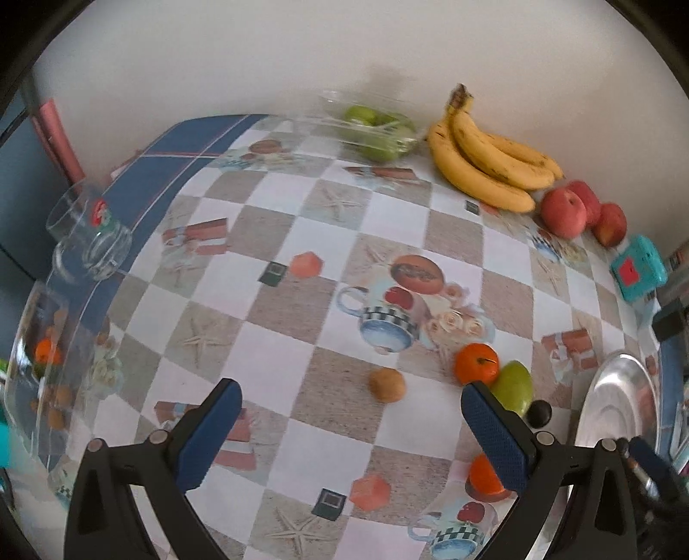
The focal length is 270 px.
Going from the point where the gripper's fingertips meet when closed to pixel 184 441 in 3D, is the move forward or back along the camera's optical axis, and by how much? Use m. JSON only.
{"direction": "back", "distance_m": 0.069}

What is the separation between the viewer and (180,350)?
20.1 cm

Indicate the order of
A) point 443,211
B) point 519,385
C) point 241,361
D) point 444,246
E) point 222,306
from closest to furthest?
point 519,385 → point 241,361 → point 222,306 → point 444,246 → point 443,211

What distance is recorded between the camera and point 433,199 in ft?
0.938

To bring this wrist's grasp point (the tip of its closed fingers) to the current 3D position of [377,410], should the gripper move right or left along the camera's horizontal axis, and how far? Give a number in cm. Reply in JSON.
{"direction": "right", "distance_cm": 2.2}

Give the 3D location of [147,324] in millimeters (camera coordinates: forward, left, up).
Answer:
(209, 203, -21)

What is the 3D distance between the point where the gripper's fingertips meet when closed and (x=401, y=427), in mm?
90

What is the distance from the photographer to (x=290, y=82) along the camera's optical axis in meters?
0.336

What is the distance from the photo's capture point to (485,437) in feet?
0.270

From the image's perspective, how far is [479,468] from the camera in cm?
14.9

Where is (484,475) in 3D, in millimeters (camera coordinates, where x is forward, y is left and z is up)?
(143, -98, -125)

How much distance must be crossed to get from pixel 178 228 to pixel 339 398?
0.263 m

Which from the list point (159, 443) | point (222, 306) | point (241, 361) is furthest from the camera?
point (222, 306)

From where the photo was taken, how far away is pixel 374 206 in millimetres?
275

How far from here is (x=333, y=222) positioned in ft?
0.867

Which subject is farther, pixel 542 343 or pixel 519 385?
pixel 542 343

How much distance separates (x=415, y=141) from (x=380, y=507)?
0.380 metres

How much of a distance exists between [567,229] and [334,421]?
0.364 meters

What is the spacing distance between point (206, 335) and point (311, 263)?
0.117 meters

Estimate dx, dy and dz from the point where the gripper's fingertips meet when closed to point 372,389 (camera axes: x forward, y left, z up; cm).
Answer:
(5.6, -1.7, -2.8)

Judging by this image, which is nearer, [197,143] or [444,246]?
[444,246]

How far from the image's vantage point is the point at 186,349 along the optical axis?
20.2cm

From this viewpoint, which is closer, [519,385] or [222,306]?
[519,385]

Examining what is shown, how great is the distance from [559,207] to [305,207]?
32.6 cm

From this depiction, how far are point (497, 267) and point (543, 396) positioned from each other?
142 millimetres

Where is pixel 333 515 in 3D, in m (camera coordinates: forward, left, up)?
(0.149, 0.011, -0.157)

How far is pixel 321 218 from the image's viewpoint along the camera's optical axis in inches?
10.44
